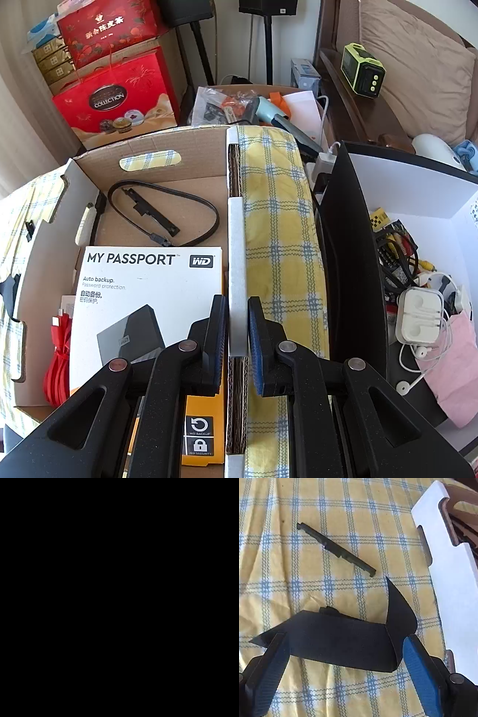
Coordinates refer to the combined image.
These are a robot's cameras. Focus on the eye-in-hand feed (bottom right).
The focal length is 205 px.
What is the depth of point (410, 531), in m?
0.231
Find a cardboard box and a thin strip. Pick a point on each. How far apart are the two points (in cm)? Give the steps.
Cardboard box: at (453, 584), depth ≈ 17.9 cm
Thin strip: at (336, 549), depth ≈ 19.5 cm
Difference in the image plane ≈ 11.9 cm
Depth difference = 19.5 − 17.9 = 1.6 cm
Total distance = √(difference in the image plane² + depth difference²) = √(11.9² + 1.6²) = 12.0 cm
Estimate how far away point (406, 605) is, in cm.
18.0
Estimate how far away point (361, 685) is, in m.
0.163
